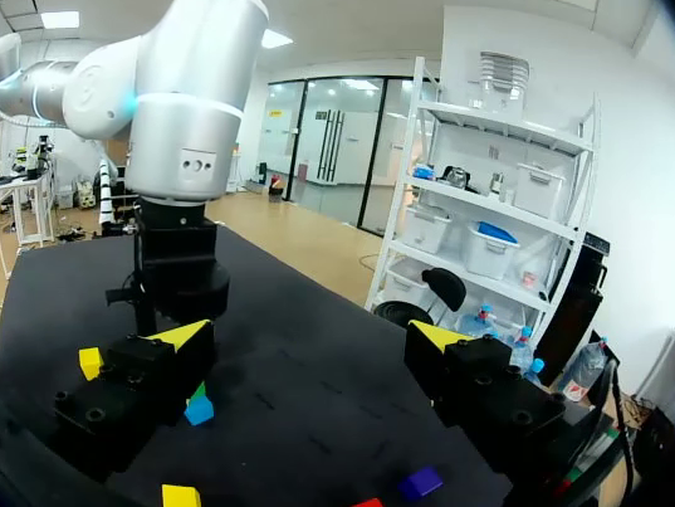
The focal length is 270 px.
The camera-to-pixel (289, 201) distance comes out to 4.41 m.
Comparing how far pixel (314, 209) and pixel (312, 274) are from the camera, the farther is pixel (314, 209).
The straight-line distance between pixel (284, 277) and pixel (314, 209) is 3.72 m.
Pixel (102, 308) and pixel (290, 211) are 3.71 m apart.
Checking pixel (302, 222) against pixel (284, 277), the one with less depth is pixel (284, 277).
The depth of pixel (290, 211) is 3.94 m.
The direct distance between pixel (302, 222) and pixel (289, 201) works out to 0.99 m.
